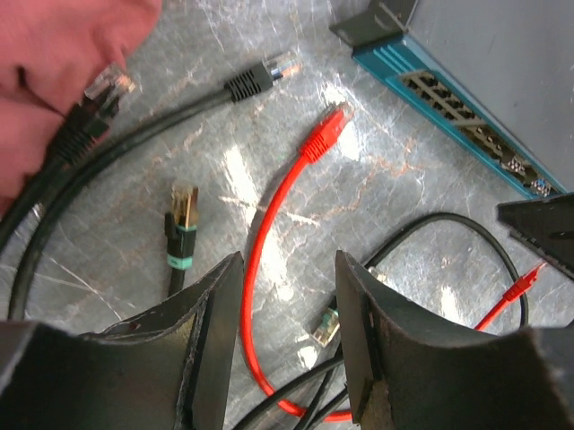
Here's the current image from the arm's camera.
### What horizontal direction, left or right, takes the red cloth seen at (58, 44) to the red plug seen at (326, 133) in this picture?
[A] right
[B] left
A

### Looking at the frame, which way is the red plug from the red cloth seen at (58, 44), up or down?
[A] up
[B] down
B

### Measured from the camera, is the red plug farther or closer than the red cloth seen at (58, 44)?
[A] farther
[B] closer
A

### Is the red plug narrow enough for the robot's fingers, which open to 3 centimetres?
[A] Yes
[B] No
A

